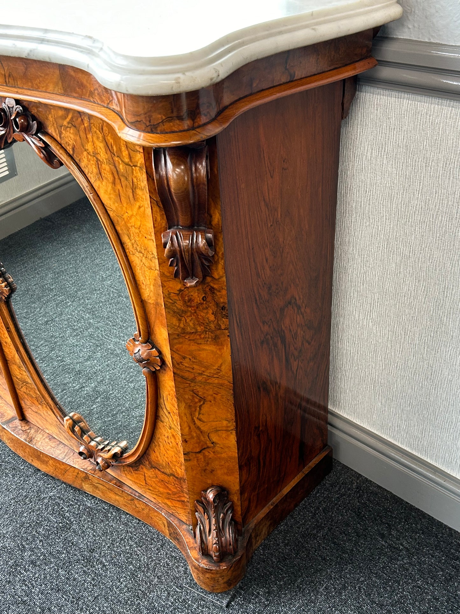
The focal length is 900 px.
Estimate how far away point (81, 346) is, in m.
1.630
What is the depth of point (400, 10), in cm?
132.9
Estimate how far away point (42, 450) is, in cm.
182.8
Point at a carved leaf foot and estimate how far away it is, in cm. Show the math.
Pixel: (215, 524)
Opposite edges: (212, 486), (218, 562)
Size in the image = √((218 − 212)² + (562 − 486)²) = 76 px
Real size ≈ 13.0 cm
Depth = focal length × real size / size in the image = 900 × 13.0 / 76 = 153.9 cm
